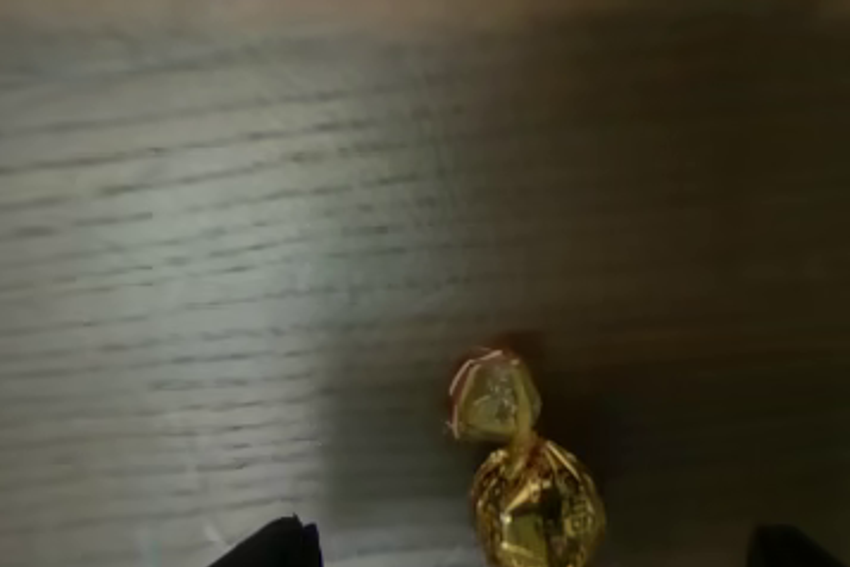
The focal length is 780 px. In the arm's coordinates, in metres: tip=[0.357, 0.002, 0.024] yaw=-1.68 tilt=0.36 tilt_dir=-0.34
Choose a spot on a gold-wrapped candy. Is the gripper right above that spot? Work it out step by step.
Gold-wrapped candy: at (529, 506)
Spot straight below the gripper: (533, 452)
Error right in the picture ≈ 0.000 m
Error up in the picture ≈ -0.008 m
Picture right, in the arm's axes = (cos(yaw), sin(yaw)) = (cos(-1.68), sin(-1.68)) = (-0.109, -0.994)
Picture up, in the arm's axes = (-sin(yaw), cos(yaw)) = (0.994, -0.109)
Move = error right × picture right + error up × picture up = 0.000 × (-0.109, -0.994) + (-0.008) × (0.994, -0.109) = (-0.008, 0.001) m
Goal = tip + move = (0.357, 0.002) + (-0.008, 0.001) = (0.349, 0.003) m
Distance to move = √((-0.008)² + 0.001²) = 0.008 m
Lined up (within 0.02 m)? 0.008 < 0.02, so yes
